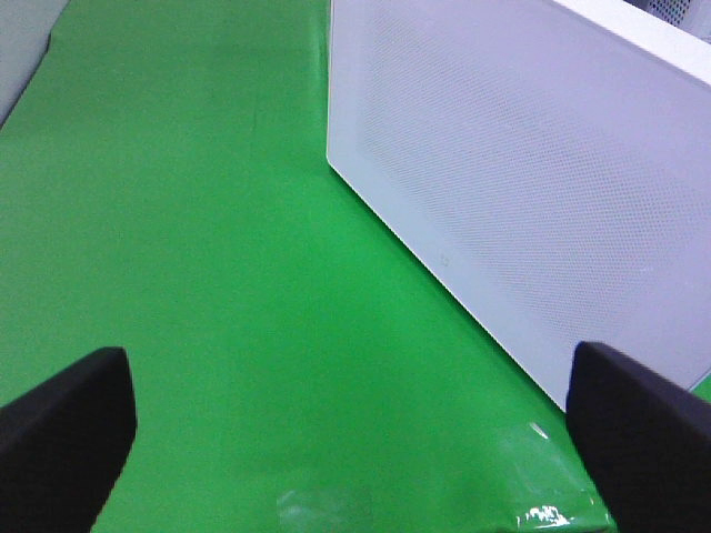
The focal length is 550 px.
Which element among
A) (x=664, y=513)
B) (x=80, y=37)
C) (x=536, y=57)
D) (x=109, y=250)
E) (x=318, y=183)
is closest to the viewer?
(x=664, y=513)

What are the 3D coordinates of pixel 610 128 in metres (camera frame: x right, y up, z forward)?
(0.128, 0.057, 0.275)

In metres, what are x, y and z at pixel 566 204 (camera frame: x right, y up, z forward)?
(0.122, 0.021, 0.316)

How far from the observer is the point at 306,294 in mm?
454

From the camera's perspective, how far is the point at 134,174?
54.7cm

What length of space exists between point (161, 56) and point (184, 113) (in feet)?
0.435

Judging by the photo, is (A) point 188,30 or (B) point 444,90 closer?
(B) point 444,90

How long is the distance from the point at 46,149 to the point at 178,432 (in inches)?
14.02

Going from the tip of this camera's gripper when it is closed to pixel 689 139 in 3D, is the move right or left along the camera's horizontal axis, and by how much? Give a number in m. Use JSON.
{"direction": "right", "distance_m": 0.148}

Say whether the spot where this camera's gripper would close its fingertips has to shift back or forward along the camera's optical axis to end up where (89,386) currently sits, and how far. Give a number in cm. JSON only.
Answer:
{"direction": "back", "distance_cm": 2.0}

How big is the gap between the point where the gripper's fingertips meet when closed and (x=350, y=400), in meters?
0.283

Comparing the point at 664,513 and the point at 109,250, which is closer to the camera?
the point at 664,513

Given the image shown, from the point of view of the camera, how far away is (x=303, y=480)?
35.3 cm

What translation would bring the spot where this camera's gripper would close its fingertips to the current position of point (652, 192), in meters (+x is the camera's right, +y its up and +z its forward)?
(0.145, 0.056, 0.148)

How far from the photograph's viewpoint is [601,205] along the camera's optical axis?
0.971 ft

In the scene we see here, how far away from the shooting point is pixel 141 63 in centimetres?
68.4

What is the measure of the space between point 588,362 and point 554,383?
0.299 m

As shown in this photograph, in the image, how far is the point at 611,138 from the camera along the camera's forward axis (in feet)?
0.906

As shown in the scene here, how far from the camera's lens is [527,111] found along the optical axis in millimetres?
315

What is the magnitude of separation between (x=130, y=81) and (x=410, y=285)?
433mm

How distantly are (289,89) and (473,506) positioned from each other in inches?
19.36

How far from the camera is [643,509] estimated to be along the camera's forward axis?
95mm

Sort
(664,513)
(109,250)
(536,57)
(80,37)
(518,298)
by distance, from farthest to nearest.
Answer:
1. (80,37)
2. (109,250)
3. (518,298)
4. (536,57)
5. (664,513)

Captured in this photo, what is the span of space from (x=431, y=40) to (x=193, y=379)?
11.30 inches

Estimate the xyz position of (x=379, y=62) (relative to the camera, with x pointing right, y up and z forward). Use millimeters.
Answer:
(20, 137, 419)

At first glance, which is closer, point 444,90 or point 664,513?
point 664,513

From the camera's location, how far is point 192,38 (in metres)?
0.731
